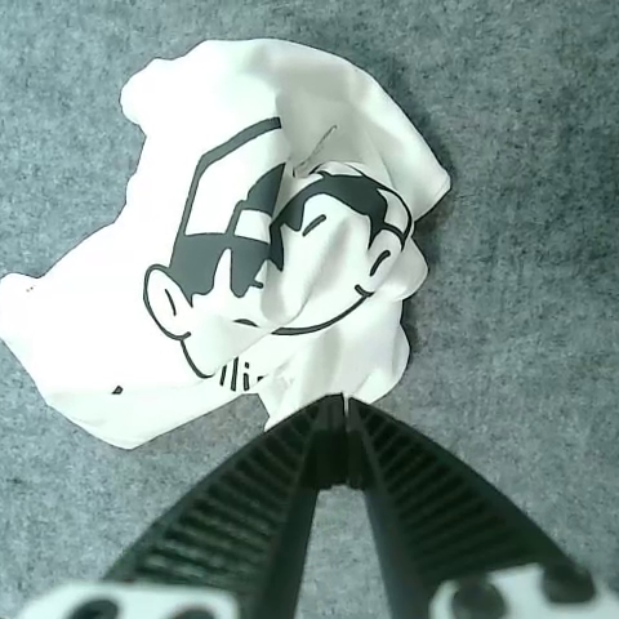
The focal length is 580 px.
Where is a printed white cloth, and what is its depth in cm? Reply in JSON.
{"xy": [254, 270], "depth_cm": 17.8}
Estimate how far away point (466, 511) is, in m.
0.092
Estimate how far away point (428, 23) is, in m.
0.246
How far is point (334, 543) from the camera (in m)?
0.276
